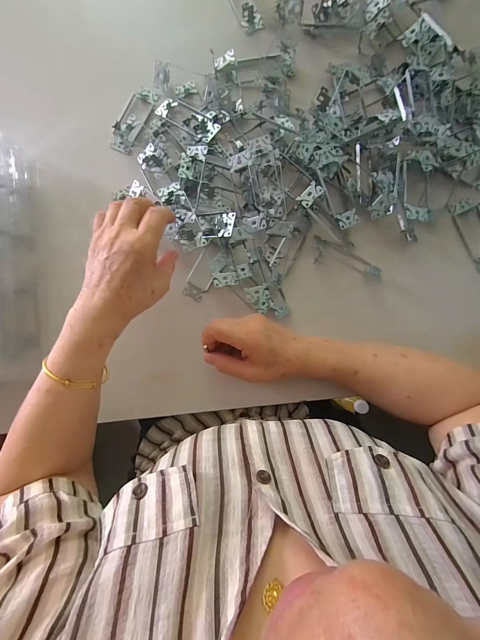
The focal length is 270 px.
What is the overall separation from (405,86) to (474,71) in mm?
100

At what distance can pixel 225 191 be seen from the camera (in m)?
0.393

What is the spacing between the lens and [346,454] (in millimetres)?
254

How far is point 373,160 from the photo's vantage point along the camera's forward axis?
15.57 inches

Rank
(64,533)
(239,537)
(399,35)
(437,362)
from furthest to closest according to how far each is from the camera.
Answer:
(399,35) → (437,362) → (64,533) → (239,537)

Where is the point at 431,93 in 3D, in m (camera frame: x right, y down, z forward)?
(0.264, -0.313, 0.377)

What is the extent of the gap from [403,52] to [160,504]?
63.9cm

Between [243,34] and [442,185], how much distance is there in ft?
1.234

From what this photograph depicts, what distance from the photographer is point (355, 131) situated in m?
0.387

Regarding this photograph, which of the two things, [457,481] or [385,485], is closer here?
[385,485]

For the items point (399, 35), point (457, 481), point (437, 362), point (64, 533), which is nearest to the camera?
point (64, 533)

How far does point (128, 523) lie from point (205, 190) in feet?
1.252

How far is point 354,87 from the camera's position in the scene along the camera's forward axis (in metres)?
0.392

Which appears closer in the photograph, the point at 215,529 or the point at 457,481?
the point at 215,529

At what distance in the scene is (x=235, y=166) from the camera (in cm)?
38.2

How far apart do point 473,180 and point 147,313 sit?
52.0 centimetres

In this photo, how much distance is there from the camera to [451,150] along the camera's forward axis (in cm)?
37.2

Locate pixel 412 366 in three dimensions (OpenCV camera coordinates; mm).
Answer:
(211, 57, 334)

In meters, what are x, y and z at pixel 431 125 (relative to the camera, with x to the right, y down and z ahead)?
(0.264, -0.269, 0.377)

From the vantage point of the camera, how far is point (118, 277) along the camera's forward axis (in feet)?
0.912

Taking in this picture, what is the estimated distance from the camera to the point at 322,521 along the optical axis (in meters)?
0.218

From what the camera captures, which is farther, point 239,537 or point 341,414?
point 341,414

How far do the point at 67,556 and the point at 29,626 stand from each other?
0.043 metres
